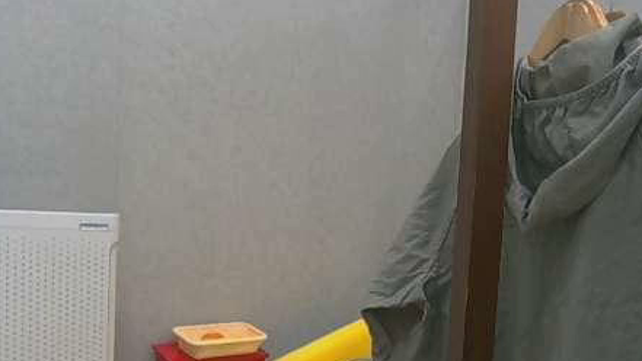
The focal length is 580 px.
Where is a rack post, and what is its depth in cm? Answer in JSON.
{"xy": [484, 281], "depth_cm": 58.6}
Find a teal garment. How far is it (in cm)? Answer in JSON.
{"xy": [639, 307], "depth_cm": 52.3}
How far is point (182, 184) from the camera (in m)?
1.989
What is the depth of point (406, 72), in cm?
243.3
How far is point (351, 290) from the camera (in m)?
2.411
